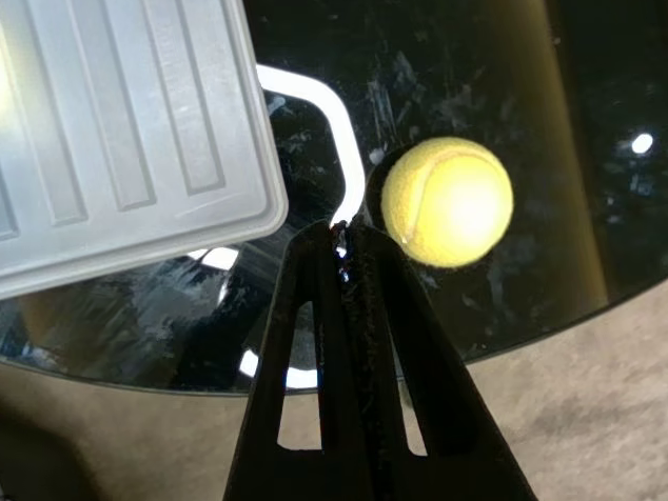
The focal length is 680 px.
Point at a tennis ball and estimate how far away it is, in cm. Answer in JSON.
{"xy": [449, 189], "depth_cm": 32.0}
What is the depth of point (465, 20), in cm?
36.4
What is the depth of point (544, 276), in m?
0.39
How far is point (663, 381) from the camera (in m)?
0.87
